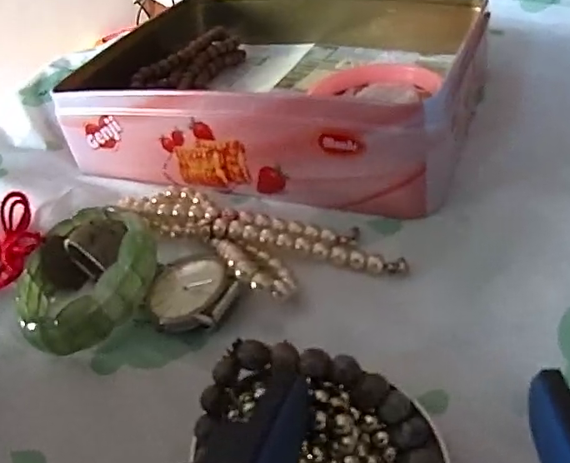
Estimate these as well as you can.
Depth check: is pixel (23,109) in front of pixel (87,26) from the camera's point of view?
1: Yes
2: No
1: Yes
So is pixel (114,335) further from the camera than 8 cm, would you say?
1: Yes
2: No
1: Yes
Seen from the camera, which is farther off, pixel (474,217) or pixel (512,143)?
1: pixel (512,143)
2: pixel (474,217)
1: pixel (512,143)
